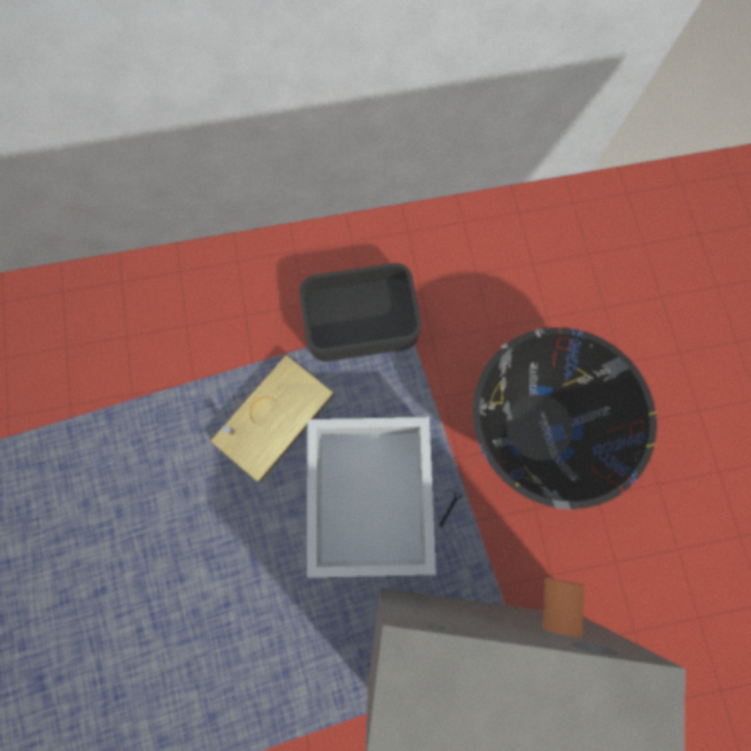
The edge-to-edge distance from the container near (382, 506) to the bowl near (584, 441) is 3.2 centimeters.
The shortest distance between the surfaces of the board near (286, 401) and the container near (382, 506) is 0.5 centimeters.
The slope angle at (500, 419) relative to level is 53 deg.
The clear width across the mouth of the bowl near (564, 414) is 11.8 centimeters.
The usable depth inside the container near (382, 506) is 3.9 centimeters.
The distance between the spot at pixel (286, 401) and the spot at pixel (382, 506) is 11.2 centimeters.
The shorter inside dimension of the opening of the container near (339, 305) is 5.9 centimeters.
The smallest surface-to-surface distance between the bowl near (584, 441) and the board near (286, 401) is 11.5 centimeters.
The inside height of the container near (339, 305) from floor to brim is 2.4 centimeters.
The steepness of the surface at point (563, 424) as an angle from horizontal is 1 deg.
